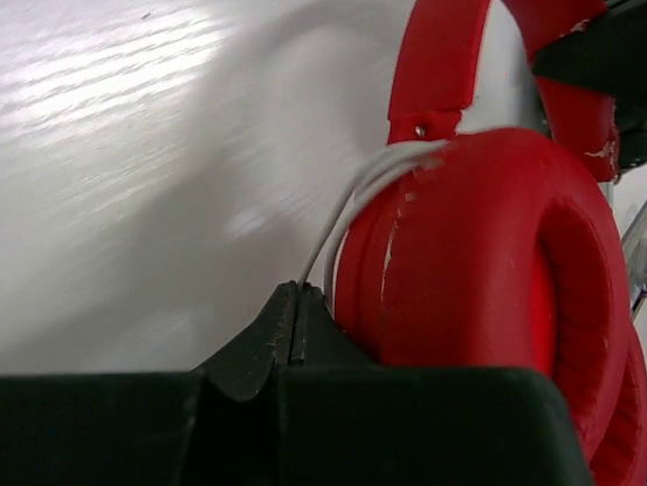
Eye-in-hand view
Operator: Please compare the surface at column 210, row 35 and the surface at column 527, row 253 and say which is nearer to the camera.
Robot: surface at column 527, row 253
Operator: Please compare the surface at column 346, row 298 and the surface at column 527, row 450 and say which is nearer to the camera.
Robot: surface at column 527, row 450
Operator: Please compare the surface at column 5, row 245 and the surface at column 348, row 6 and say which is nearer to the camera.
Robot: surface at column 5, row 245
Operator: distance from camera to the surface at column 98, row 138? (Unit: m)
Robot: 0.137
